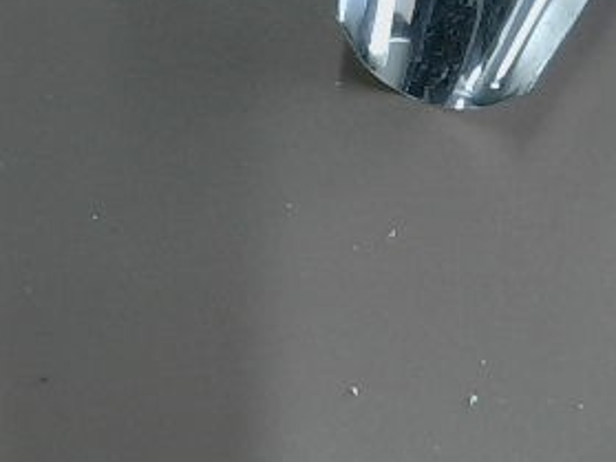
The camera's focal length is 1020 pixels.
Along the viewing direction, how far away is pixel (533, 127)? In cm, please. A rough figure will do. 34
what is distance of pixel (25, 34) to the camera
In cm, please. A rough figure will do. 36
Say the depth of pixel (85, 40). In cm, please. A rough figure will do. 35
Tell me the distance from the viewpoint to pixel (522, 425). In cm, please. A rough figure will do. 34
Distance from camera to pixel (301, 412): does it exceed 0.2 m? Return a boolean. True
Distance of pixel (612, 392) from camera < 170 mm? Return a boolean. False
